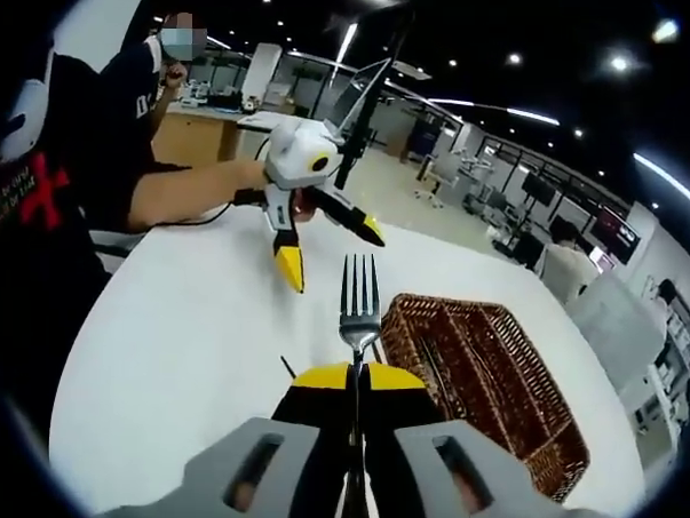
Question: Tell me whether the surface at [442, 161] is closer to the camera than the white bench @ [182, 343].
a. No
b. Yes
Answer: a.

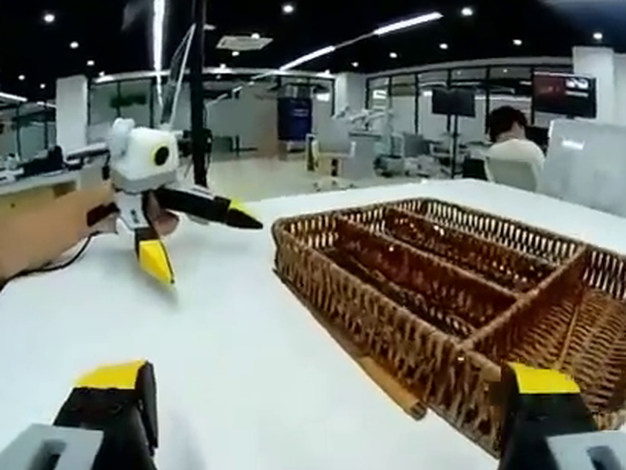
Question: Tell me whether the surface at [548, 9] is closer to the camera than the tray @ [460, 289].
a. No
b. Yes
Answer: a.

